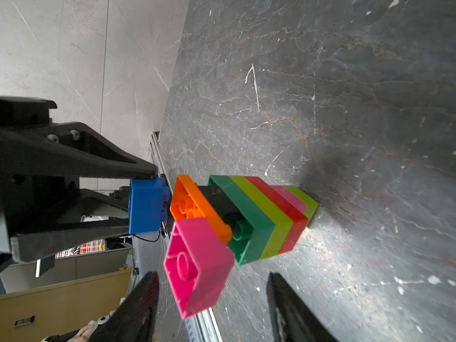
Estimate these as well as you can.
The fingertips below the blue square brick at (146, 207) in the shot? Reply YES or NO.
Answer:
YES
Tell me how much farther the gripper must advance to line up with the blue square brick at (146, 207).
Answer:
40mm
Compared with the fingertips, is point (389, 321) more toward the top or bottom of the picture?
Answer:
bottom
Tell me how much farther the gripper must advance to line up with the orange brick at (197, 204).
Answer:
38mm
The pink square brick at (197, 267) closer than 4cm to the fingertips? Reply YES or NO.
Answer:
YES
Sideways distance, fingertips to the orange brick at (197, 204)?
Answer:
13mm left
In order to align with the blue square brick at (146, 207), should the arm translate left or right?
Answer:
left
